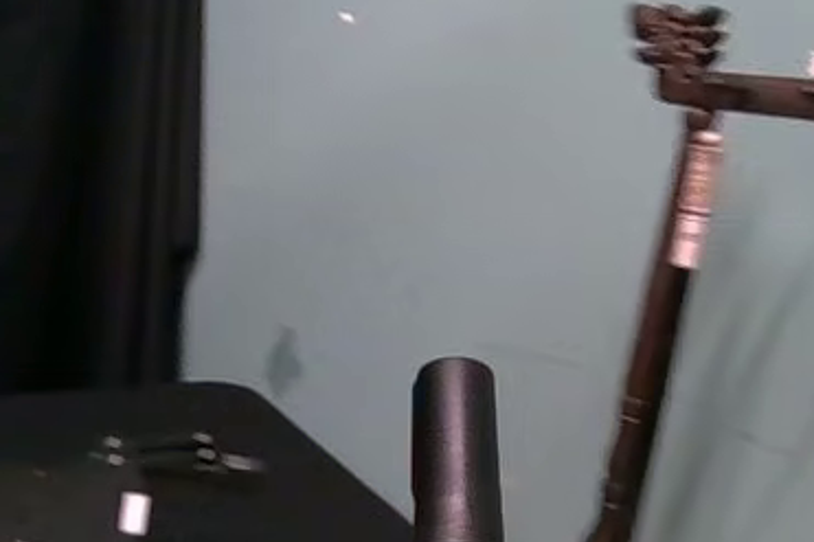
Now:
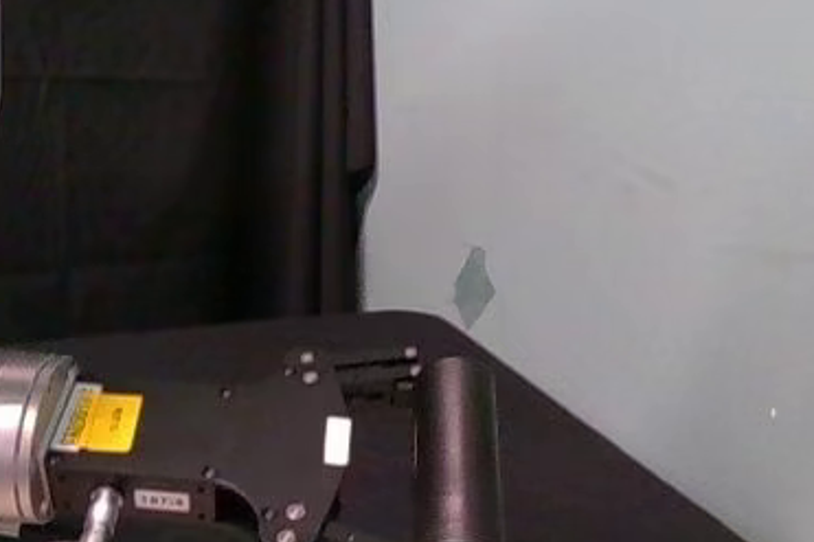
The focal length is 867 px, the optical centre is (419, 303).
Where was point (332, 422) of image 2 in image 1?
[131, 498]
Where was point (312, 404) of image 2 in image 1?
[116, 483]
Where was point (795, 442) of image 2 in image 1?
[533, 509]
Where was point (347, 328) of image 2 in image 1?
[159, 402]
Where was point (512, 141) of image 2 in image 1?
[320, 237]
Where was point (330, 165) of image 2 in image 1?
[155, 242]
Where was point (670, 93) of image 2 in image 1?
[447, 213]
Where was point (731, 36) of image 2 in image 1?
[492, 174]
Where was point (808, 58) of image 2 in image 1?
[546, 200]
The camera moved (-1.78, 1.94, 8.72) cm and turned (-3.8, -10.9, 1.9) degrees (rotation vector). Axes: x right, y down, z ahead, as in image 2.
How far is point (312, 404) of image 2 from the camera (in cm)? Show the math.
Same point in image 1: (116, 483)
Lens distortion: small
Corrected for the turn = (116, 483) rotated by (3.8, 10.9, -1.9) degrees = (299, 424)
Shift in y = 424 - 404 = 20 px
Pixels from centre = 424 - 303 = 121 px
Depth = (focal length × move down - pixels from centre × move ahead) / shift = (867 × 1.94 - 121 × 8.72) / 20 = (1681.98 - 1055.12) / 20 = 626.86 / 20 = 31.3 cm
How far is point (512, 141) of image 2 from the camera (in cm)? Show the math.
Same point in image 1: (320, 237)
Lens distortion: small
Corrected for the turn = (320, 237) rotated by (3.8, 10.9, -1.9) degrees = (482, 180)
Shift in y = 180 - 141 = 39 px
Pixels from centre = 180 - 303 = -123 px
Depth = (focal length × move down - pixels from centre × move ahead) / shift = (867 × 1.94 - (-123) × 8.72) / 39 = (1681.98 - (-1072.56)) / 39 = 2754.54 / 39 = 70.6 cm
